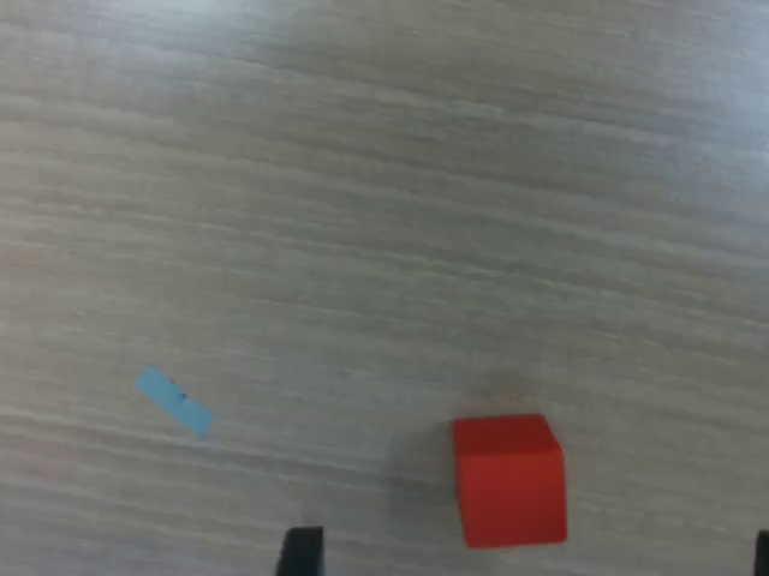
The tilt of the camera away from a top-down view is 11°.
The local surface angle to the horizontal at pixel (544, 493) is 2°.
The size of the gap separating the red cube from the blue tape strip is 66 millimetres.
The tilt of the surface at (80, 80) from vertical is 90°.
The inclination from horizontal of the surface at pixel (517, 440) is 89°.
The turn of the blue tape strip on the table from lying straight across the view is 43°.
